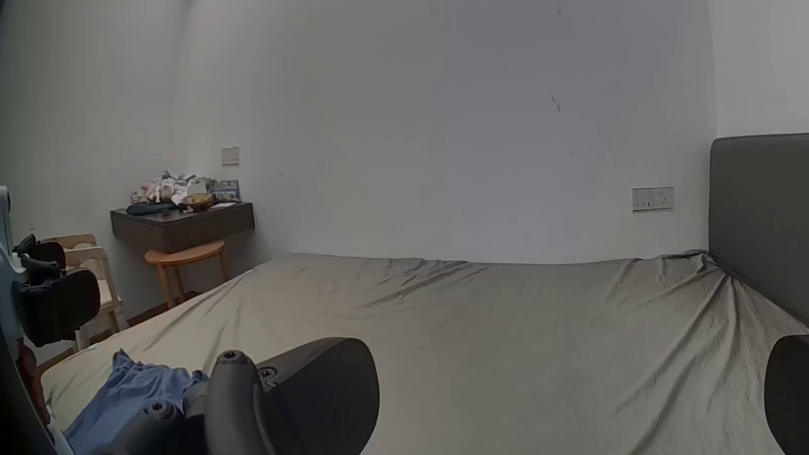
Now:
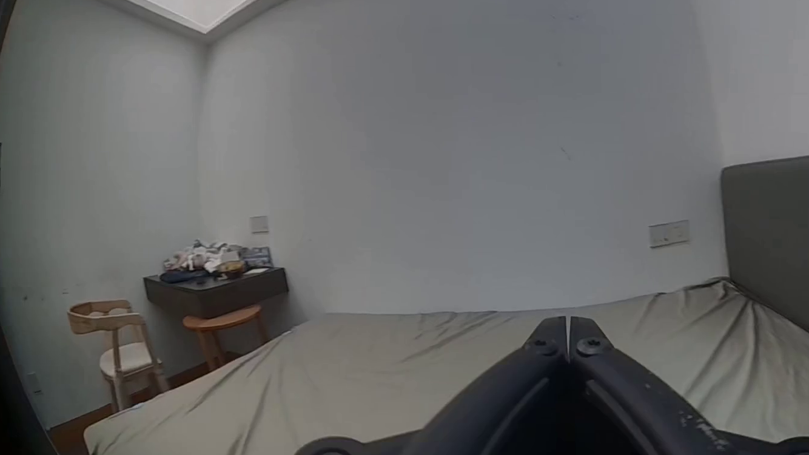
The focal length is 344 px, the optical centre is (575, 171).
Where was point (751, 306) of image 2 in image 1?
[731, 281]
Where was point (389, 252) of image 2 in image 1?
[360, 192]
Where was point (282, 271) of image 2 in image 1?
[250, 206]
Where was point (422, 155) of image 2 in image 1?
[406, 92]
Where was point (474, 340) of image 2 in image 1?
[442, 289]
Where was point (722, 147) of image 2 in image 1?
[716, 119]
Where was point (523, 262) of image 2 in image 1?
[500, 213]
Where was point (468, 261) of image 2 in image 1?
[442, 207]
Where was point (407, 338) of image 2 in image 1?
[372, 283]
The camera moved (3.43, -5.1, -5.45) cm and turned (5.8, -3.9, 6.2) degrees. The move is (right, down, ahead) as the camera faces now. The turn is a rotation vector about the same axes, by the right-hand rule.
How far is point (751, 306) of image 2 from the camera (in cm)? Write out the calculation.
Same point in image 1: (731, 281)
Lens distortion: too large to triangulate
Depth by eye ≈ 104.2 cm
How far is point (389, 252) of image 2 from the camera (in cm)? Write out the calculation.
Same point in image 1: (360, 192)
Lens distortion: too large to triangulate
Depth by eye ≈ 140.5 cm
